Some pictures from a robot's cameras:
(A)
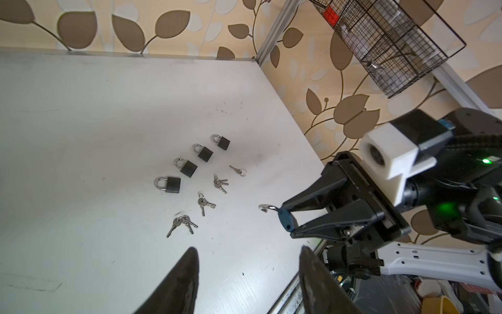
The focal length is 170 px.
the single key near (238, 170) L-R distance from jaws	1.1in left.
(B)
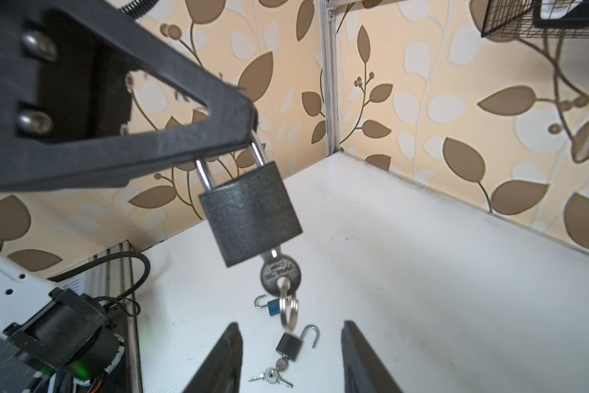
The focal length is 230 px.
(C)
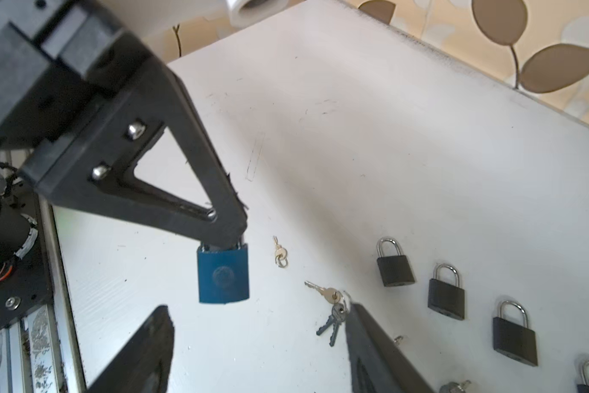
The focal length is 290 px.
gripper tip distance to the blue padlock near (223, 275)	1.7in.
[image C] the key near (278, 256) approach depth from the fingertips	7.8in.
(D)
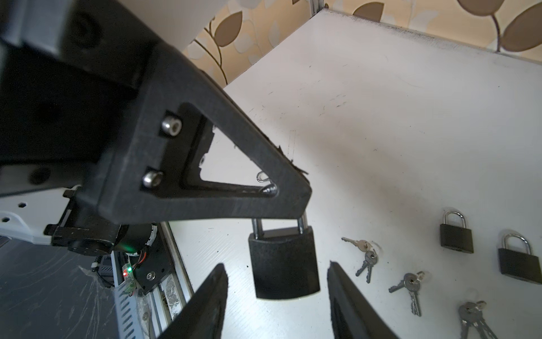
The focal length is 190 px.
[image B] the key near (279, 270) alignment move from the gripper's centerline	0.1in left; 1.0in up.
